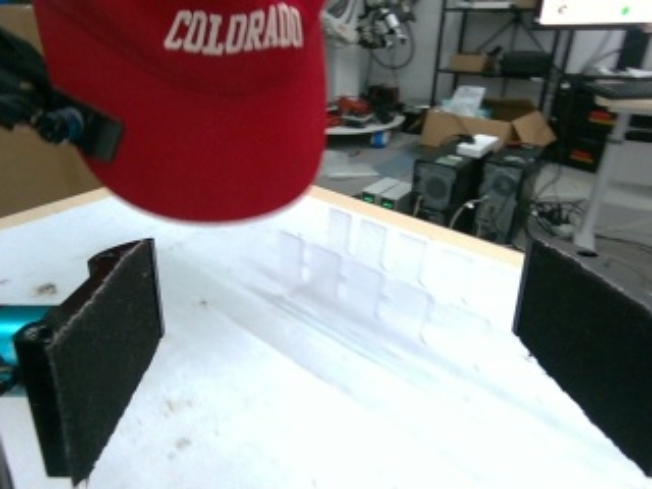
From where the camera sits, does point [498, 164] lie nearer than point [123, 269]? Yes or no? no
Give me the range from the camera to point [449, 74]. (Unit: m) It's roughly 3.22 m from the lens.
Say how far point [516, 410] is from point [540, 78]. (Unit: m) It comes to 2.87 m.
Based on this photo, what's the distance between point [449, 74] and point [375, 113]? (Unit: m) It's about 0.59 m.
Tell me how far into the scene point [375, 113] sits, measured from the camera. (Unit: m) About 3.19 m from the camera.
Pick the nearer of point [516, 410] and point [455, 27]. Should be point [516, 410].
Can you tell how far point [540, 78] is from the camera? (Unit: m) Roughly 2.70 m.
